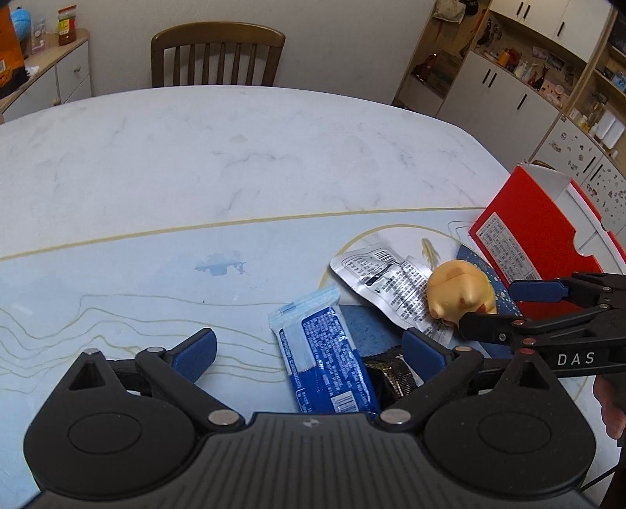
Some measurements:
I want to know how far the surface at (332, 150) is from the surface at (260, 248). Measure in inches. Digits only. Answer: 7.1
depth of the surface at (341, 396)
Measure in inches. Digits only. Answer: 5.4
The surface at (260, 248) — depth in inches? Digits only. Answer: 8.7
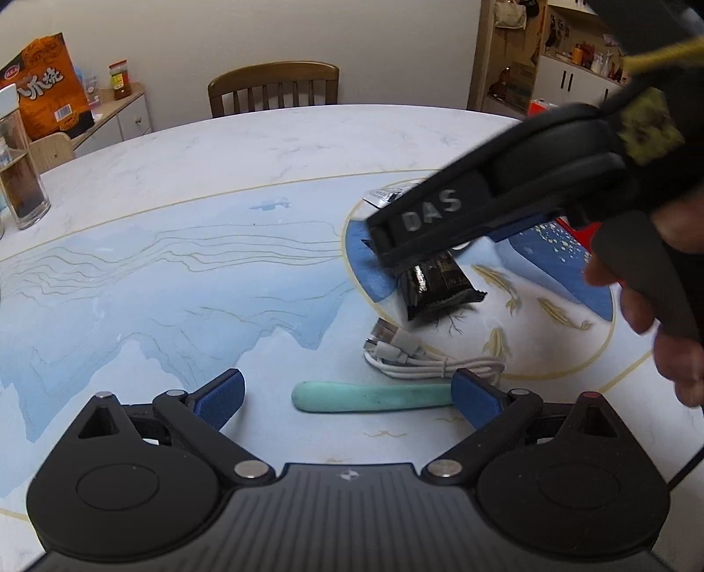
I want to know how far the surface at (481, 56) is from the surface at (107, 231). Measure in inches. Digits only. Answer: 128.5
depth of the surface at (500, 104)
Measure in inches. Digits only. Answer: 92.7
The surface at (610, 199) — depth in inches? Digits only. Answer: 2.5
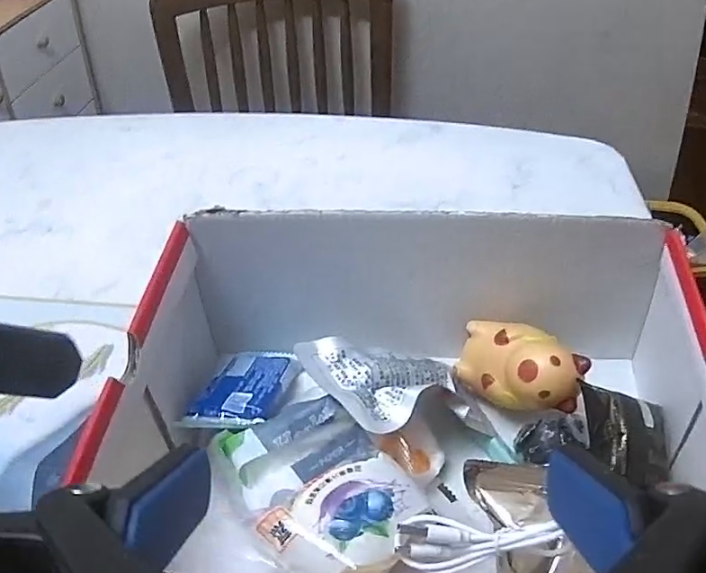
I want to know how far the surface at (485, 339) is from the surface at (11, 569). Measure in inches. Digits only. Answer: 12.2
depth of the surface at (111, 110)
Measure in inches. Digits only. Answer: 56.5
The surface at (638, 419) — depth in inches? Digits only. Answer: 12.0
